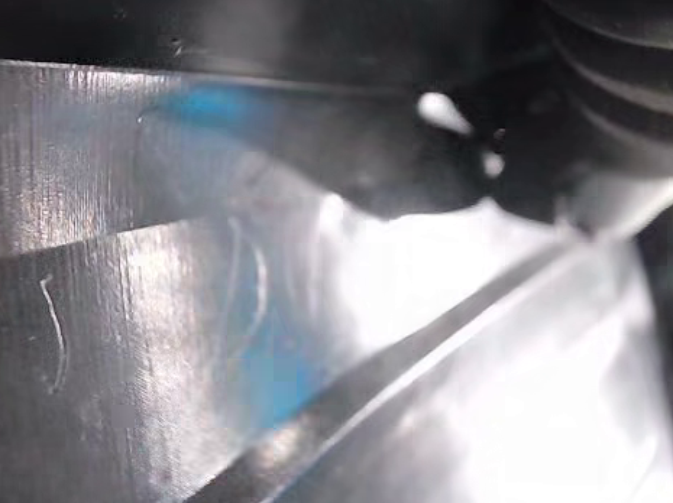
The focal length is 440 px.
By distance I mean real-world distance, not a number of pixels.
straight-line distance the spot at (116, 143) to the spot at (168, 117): 10 mm
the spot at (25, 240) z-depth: 62 mm
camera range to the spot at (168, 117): 75 mm
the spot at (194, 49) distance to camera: 72 mm
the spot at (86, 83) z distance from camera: 67 mm
